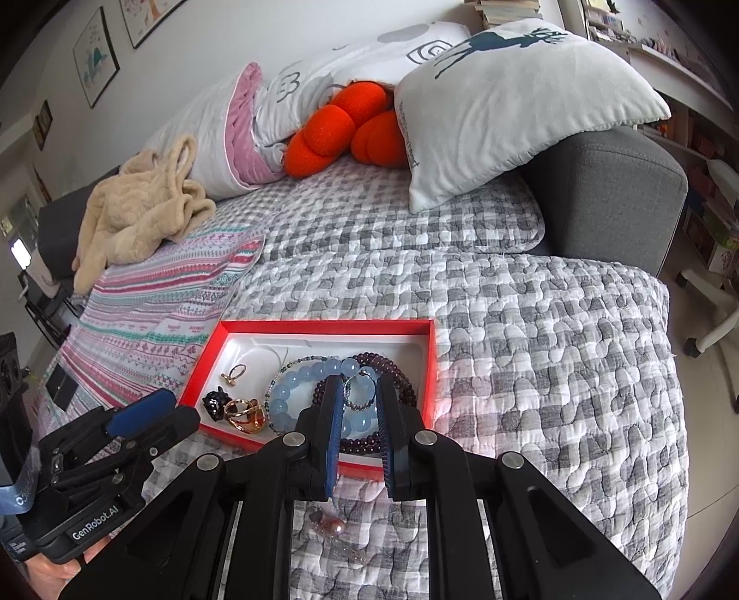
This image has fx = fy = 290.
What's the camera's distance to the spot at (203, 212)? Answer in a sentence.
The spot at (203, 212) appears at a camera distance of 749 millimetres.
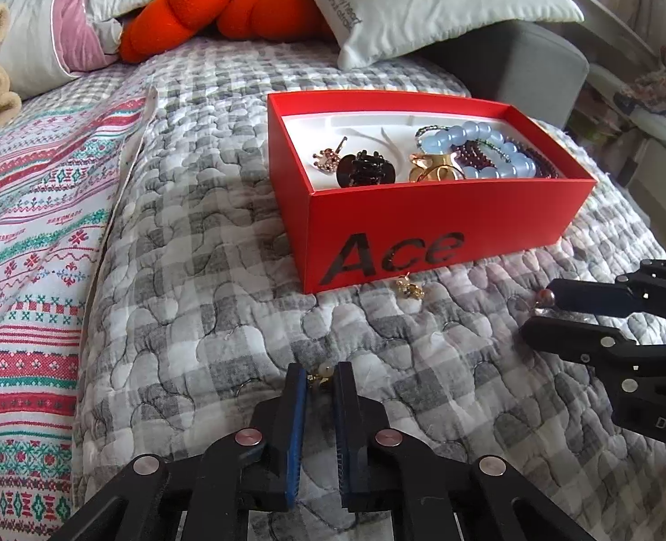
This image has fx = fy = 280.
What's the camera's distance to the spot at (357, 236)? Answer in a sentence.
The spot at (357, 236) appears at a camera distance of 128 millimetres.
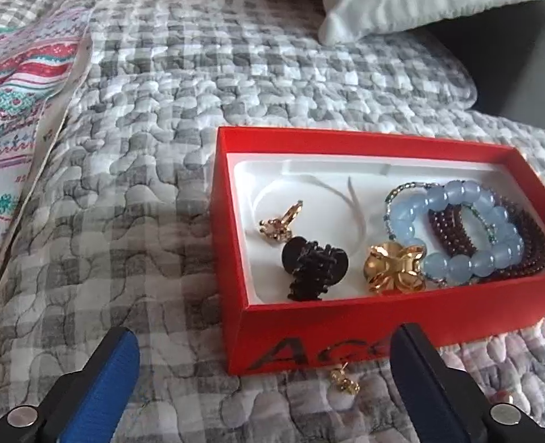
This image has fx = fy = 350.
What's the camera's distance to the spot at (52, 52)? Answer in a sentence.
The spot at (52, 52) appears at a camera distance of 340 millimetres.
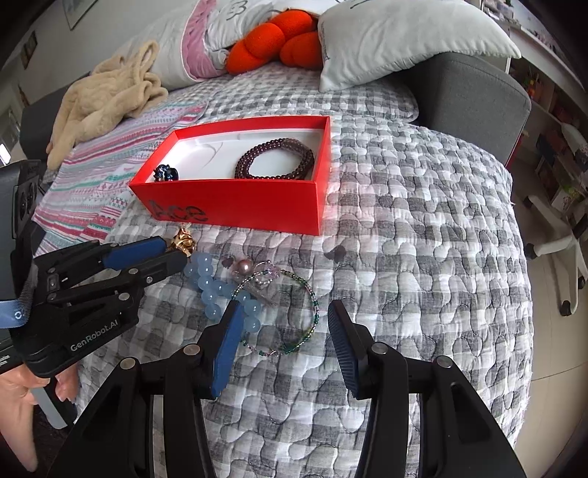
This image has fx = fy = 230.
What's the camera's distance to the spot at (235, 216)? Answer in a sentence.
The spot at (235, 216) appears at a camera distance of 182 millimetres.
